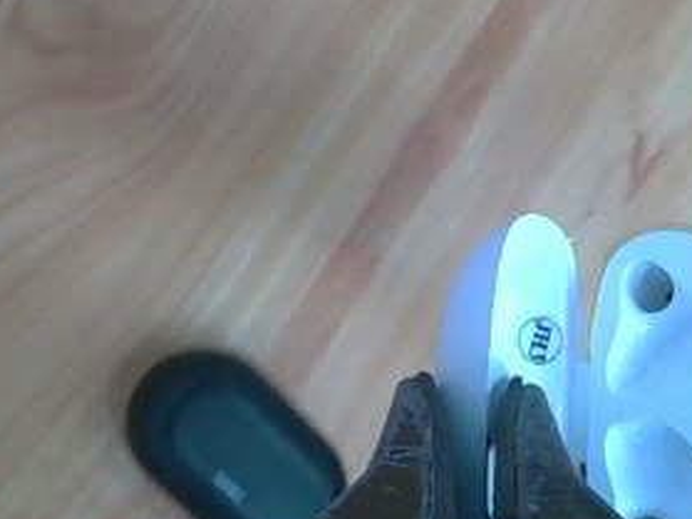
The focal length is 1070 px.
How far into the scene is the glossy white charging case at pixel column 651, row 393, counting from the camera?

Approximately 14.3cm.

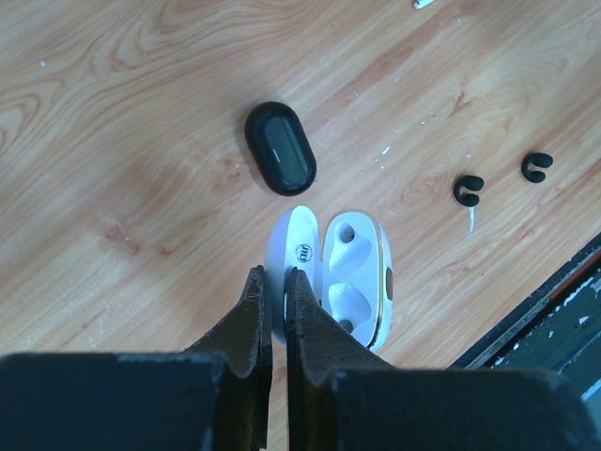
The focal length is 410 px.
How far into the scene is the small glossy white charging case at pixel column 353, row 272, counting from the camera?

Approximately 14.9cm.

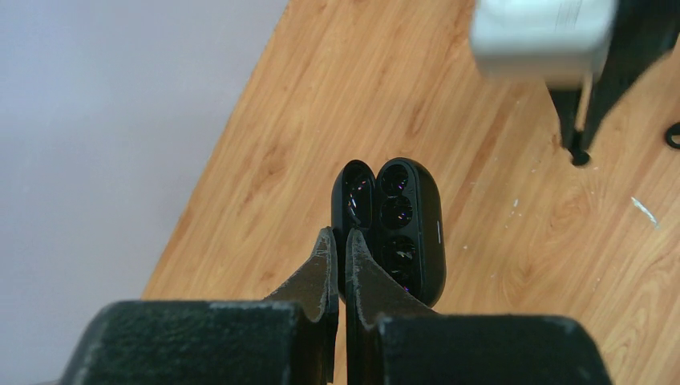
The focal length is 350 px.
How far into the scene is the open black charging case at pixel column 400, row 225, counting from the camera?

Approximately 15.0cm.

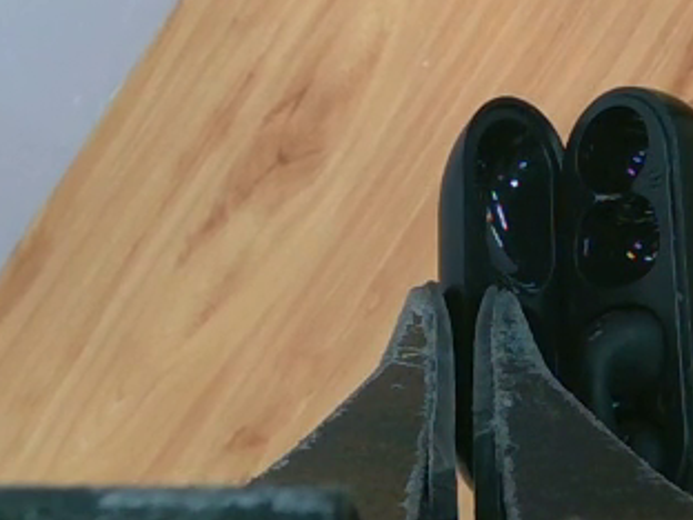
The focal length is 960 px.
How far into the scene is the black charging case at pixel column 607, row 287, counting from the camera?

Approximately 14.2cm.

